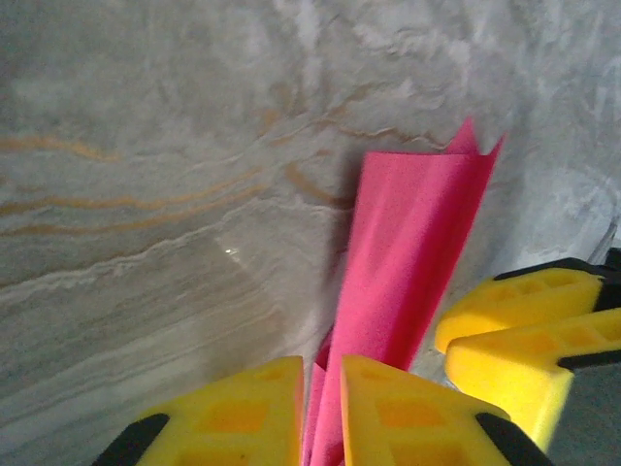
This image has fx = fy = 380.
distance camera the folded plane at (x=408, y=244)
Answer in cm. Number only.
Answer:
12.0
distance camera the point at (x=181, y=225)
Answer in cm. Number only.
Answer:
6.5
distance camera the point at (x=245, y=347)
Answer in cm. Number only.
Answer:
8.5
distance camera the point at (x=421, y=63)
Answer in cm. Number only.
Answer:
9.8
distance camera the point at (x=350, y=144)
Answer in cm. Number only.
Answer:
8.9
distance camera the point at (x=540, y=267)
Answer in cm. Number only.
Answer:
16.5
